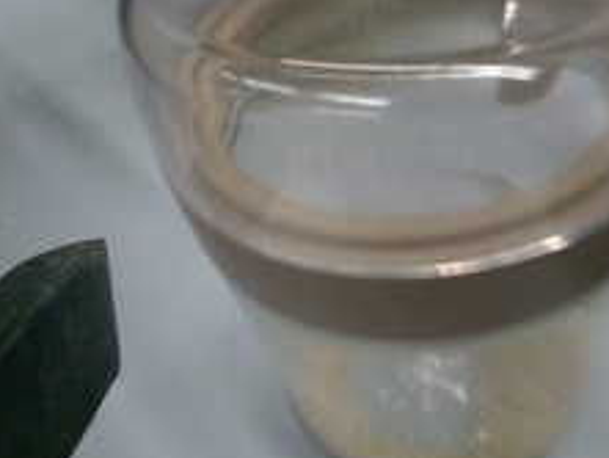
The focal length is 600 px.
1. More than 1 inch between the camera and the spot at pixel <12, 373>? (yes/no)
Yes.
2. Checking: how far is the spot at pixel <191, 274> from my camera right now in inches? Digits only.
7.7
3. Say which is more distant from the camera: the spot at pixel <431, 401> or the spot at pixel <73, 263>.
spot at pixel <431, 401>
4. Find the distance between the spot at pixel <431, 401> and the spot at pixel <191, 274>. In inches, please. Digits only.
3.4
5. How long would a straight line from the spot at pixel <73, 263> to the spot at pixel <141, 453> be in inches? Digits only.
3.8
